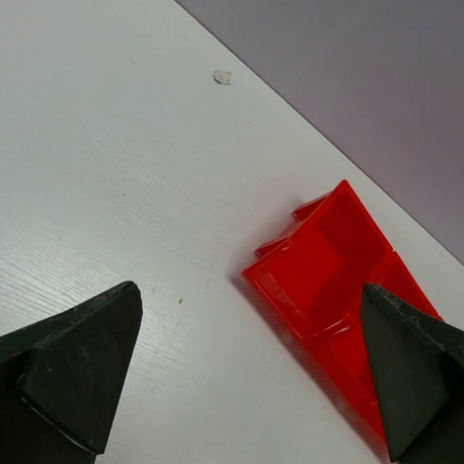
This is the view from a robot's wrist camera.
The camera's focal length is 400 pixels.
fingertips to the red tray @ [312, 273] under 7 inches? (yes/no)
No
